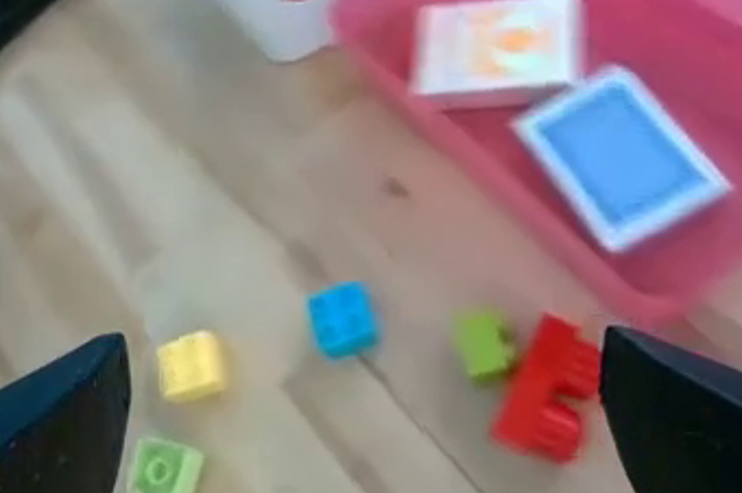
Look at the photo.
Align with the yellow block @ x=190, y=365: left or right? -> left
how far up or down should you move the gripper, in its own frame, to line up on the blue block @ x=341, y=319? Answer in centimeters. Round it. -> down 11
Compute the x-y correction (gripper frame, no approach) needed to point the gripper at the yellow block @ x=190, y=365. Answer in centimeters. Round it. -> left 8 / down 15
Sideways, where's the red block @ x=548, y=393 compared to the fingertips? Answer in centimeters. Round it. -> right 10
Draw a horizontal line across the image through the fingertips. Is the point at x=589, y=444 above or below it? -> Below
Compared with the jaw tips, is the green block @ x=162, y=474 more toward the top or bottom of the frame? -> Bottom
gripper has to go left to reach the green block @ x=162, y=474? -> Yes
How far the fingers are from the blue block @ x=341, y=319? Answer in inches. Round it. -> 11
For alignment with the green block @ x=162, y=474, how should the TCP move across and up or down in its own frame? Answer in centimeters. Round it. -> left 9 / down 20
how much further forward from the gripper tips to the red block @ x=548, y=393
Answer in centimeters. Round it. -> 18
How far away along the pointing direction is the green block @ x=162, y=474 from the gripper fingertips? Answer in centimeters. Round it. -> 22
